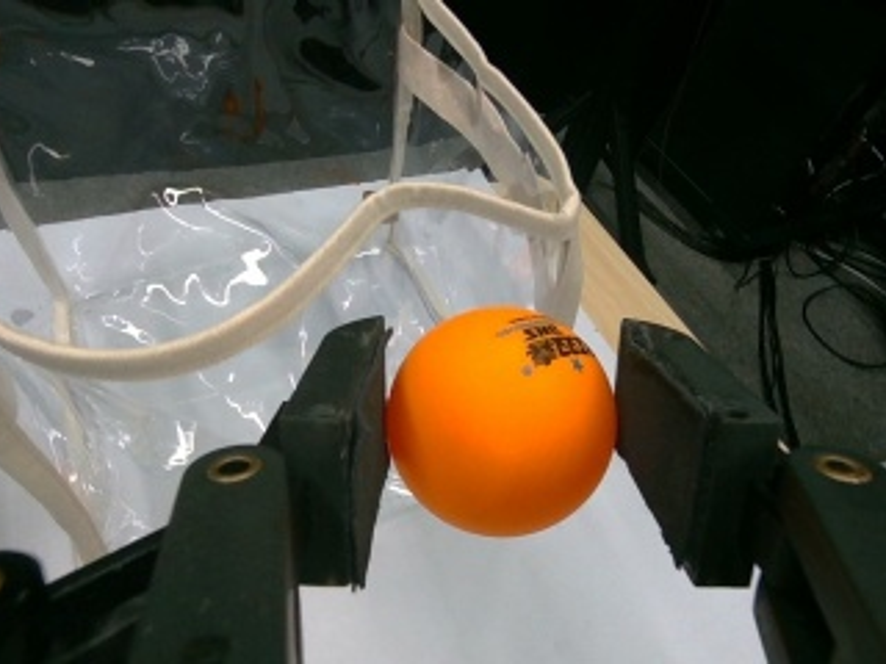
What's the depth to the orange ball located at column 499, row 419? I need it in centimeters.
~7.8 cm
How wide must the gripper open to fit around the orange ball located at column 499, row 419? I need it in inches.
~1.3 in
